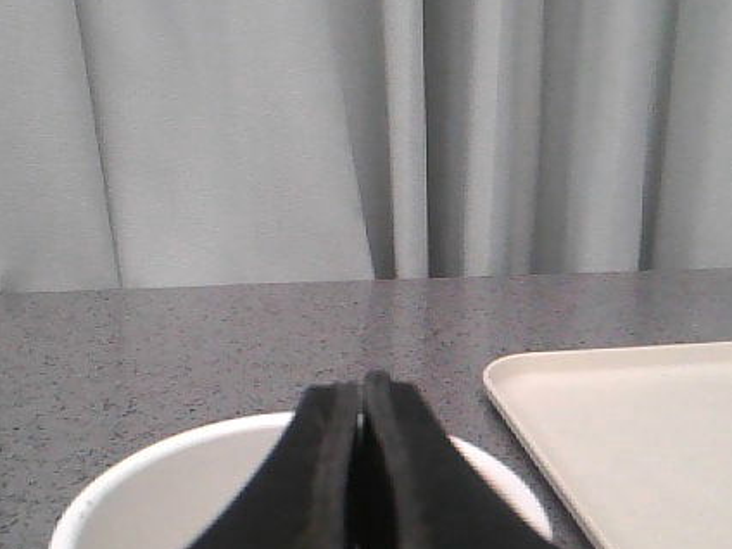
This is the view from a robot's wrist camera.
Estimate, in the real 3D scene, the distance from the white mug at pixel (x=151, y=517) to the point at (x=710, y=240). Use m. 0.615 m.
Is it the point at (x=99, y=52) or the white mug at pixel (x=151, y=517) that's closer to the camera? The white mug at pixel (x=151, y=517).
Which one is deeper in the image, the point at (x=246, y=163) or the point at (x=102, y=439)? The point at (x=246, y=163).
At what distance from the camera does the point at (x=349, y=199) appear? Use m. 0.639 m.
